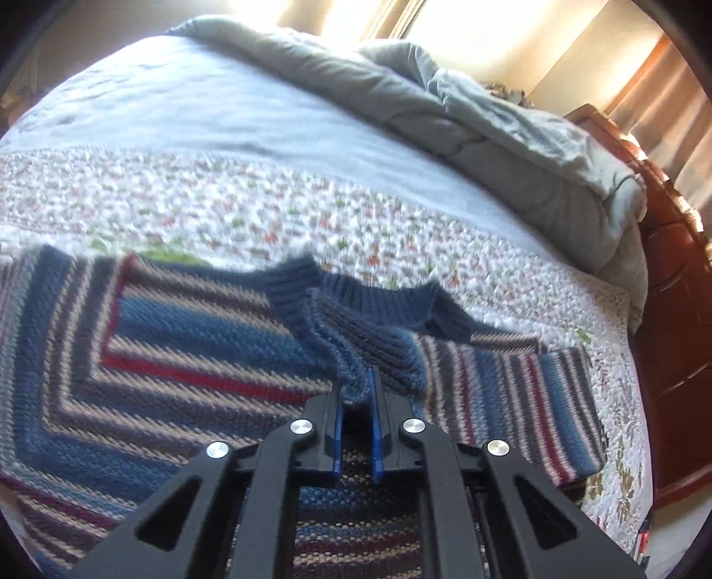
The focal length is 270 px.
I want to know how far the striped knit sweater at column 178, row 356 is from the camera.
Answer: 14.1 cm
I want to know how far the grey duvet at column 490, row 125 is from the camera.
Answer: 43.2 cm
How far does point column 330, row 405 lie from the point of view of this shot?
Answer: 10.2 cm
What's the camera depth reading for the navy ribbed collar at column 374, row 303?
Answer: 23.0 cm
Report the depth value at point column 538, row 462.
Answer: 17.7 cm
Between the navy ribbed collar at column 374, row 303 and point column 370, row 215, what's the distance?
Answer: 12.8 cm
